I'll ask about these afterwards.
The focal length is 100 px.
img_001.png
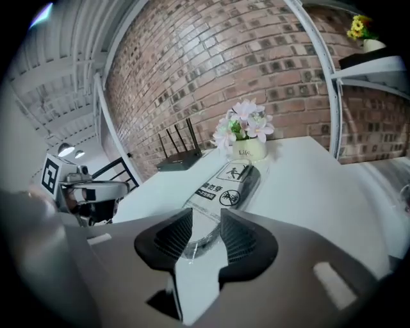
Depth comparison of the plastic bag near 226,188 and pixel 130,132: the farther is pixel 130,132.
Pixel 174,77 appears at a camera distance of 48 centimetres.
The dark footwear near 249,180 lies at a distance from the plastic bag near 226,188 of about 6 centimetres.
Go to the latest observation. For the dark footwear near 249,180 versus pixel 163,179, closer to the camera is the dark footwear near 249,180.
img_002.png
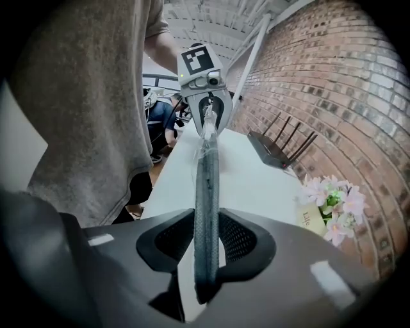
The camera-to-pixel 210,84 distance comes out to 17 centimetres.
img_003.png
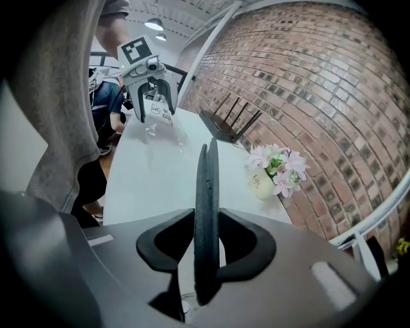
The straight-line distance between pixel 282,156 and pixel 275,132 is 28 centimetres.
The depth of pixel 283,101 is 39 centimetres.
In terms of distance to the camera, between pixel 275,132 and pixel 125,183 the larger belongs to pixel 275,132.
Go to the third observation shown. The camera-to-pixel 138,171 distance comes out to 18 centimetres.
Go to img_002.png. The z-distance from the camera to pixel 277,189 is 29 centimetres.
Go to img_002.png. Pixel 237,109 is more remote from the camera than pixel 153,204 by 147 centimetres.
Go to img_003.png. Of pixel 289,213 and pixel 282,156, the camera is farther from pixel 289,213.
